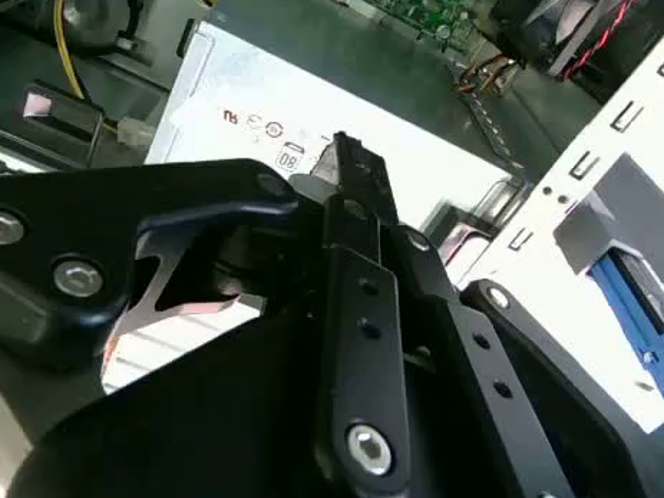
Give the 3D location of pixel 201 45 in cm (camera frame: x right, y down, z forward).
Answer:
(-4.7, -7.3, 19.6)

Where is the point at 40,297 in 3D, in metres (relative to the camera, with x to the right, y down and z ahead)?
(-0.036, 0.006, 0.070)

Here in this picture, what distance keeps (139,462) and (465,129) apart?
0.21 meters

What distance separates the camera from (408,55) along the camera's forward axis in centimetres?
30.7

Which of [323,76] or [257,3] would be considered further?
[257,3]

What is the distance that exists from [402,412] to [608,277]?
353mm

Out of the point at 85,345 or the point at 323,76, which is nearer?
the point at 85,345

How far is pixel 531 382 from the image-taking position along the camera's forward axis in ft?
0.36

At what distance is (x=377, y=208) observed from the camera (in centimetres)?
13.2

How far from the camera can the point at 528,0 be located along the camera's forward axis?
0.826 ft

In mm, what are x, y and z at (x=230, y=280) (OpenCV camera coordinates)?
(-21, 6, 117)

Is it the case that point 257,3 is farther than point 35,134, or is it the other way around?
point 257,3

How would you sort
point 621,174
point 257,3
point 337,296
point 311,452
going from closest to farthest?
point 311,452 < point 337,296 < point 257,3 < point 621,174

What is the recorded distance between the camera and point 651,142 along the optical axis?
381 mm

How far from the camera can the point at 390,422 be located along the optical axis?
7.1 cm

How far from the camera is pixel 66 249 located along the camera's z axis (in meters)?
0.08

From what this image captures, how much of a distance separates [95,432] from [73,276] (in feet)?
0.07

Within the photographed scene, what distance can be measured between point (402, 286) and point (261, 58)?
0.12 m

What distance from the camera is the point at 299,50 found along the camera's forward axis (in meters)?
0.22

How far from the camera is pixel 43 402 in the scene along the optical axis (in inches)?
2.75

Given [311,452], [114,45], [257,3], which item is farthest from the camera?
[114,45]

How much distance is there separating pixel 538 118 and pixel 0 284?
0.25 meters

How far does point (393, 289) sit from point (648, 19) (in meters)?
0.15
